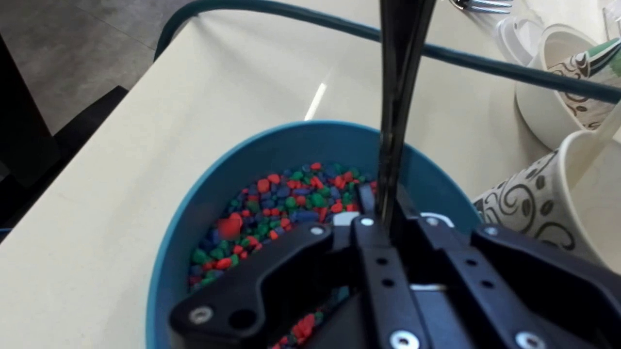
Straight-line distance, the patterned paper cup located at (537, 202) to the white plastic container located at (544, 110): 19.5cm.
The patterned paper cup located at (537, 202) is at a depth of 17.5cm.
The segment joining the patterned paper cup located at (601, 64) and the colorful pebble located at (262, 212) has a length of 32.5cm.
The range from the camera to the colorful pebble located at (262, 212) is 18.4cm.
